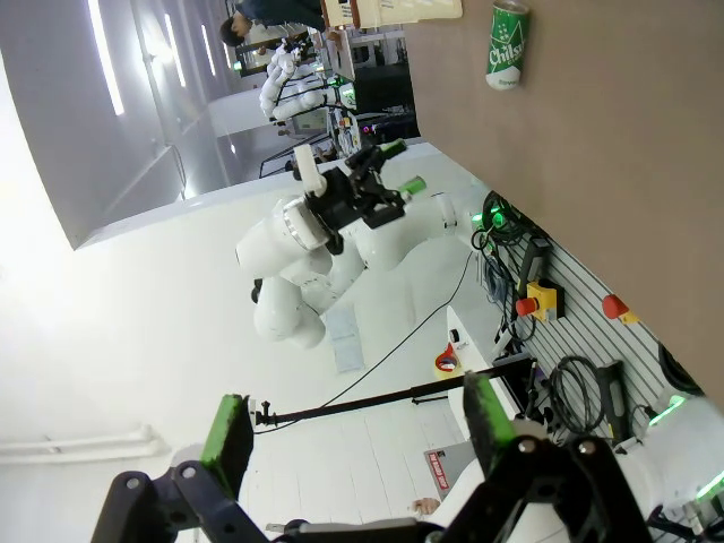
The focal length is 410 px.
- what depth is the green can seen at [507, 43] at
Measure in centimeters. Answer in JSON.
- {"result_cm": 46.8}
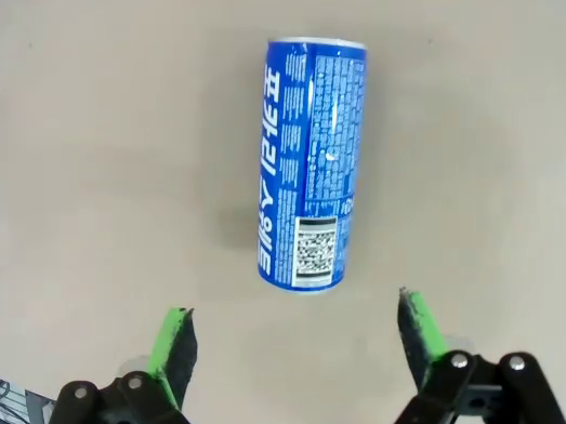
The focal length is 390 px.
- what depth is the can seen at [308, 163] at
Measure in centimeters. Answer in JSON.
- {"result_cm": 18.5}
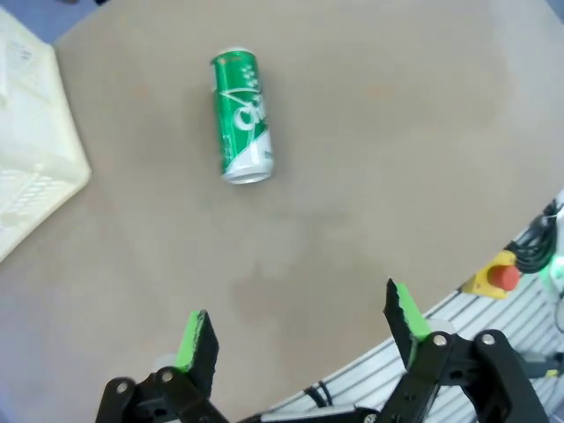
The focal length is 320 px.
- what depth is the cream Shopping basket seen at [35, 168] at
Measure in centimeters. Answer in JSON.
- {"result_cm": 24.0}
